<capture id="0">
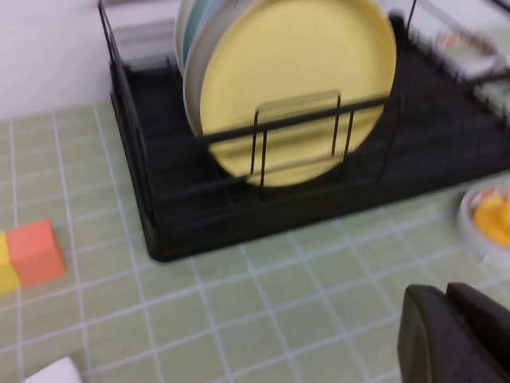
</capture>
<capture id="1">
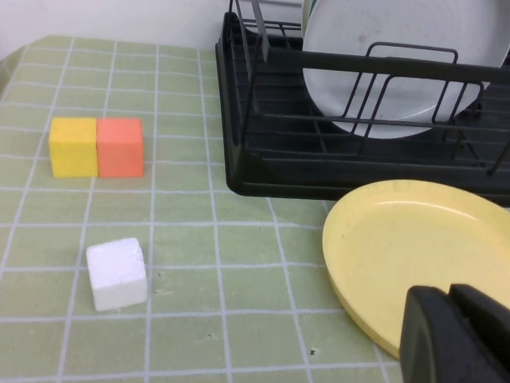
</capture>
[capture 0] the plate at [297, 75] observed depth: 19 inches
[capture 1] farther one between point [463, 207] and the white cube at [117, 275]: point [463, 207]
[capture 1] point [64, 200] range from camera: 17 inches
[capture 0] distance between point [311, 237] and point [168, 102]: 11 inches
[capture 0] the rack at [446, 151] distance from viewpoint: 22 inches
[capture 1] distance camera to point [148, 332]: 13 inches
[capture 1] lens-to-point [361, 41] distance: 19 inches
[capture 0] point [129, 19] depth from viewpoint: 25 inches
